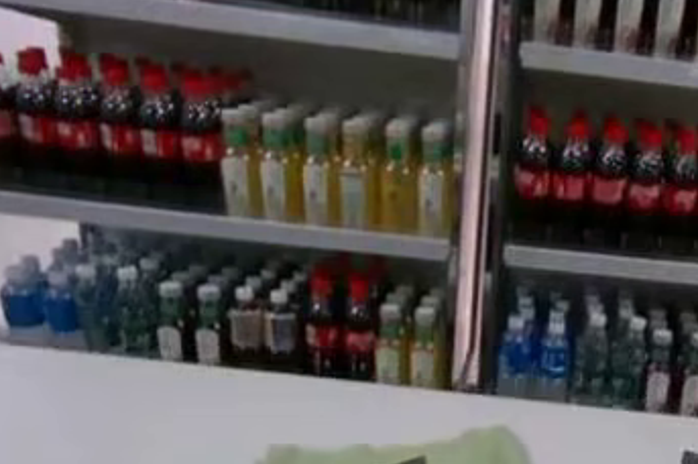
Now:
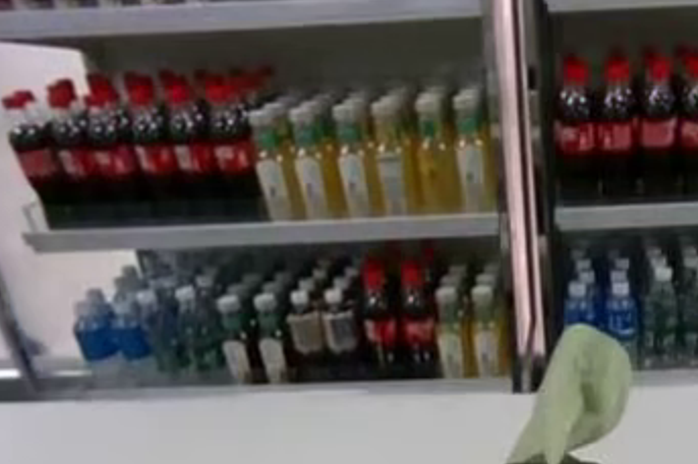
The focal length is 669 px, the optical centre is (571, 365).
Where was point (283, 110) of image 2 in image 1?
[257, 113]
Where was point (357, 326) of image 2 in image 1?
[298, 329]
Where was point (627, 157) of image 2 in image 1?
[578, 208]
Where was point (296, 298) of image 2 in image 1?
[240, 293]
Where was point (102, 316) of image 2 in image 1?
[34, 284]
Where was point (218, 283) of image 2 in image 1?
[163, 269]
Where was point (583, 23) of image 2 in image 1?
[552, 82]
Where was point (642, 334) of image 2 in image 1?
[572, 374]
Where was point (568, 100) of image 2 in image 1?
[529, 148]
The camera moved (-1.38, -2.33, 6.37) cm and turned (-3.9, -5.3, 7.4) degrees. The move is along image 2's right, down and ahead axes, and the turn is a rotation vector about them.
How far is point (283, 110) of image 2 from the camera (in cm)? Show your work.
Match in image 1: (257, 113)
Lens distortion: small
With the camera's turn undone = (257, 113) rotated by (3.9, 5.3, -7.4) degrees = (291, 110)
Parallax in x = 291 - 283 = 8 px, too small to triangulate
Depth: about 120.1 cm
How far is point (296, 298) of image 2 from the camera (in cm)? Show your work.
Match in image 1: (240, 293)
Lens distortion: small
With the camera's turn undone = (240, 293) rotated by (3.9, 5.3, -7.4) degrees = (303, 289)
Parallax in y = 289 - 298 = -9 px, too small to triangulate
Depth: about 128.9 cm
